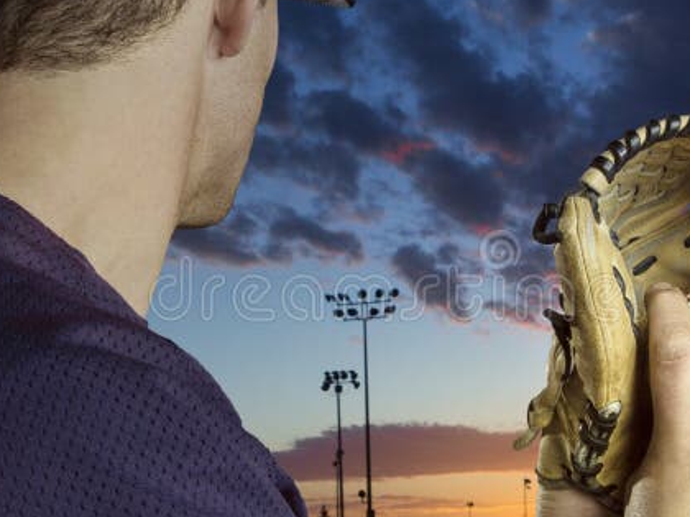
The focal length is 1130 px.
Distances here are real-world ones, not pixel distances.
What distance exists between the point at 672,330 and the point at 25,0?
126 centimetres

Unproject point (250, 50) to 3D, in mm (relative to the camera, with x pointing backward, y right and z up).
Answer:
(-1421, -117, 260)

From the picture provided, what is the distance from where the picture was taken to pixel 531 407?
2.48 meters

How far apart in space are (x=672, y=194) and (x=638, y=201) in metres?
0.12

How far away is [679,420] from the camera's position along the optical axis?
182 centimetres

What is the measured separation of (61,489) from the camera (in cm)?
88

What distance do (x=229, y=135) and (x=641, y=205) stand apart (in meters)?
1.43

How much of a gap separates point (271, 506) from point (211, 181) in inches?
24.2

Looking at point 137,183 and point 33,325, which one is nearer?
point 33,325

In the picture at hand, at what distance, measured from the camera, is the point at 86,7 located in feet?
3.96

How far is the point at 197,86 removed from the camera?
1315 millimetres

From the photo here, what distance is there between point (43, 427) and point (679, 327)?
1376mm

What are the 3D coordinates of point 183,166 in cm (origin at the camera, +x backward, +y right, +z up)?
(-133, -19, 11)

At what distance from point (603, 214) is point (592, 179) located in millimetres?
190

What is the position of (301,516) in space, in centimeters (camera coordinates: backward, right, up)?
(-114, -4, -26)

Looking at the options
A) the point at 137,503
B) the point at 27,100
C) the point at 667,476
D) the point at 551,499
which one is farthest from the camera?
the point at 551,499

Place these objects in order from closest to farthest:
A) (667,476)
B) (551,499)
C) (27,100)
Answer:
1. (27,100)
2. (667,476)
3. (551,499)

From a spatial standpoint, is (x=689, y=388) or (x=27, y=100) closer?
(x=27, y=100)

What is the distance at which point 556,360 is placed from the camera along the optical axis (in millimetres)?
2404

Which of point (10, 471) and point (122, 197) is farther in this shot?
point (122, 197)

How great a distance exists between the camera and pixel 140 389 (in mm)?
916

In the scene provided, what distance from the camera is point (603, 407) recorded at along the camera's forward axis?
2.16 m

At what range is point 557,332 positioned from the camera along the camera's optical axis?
2384mm
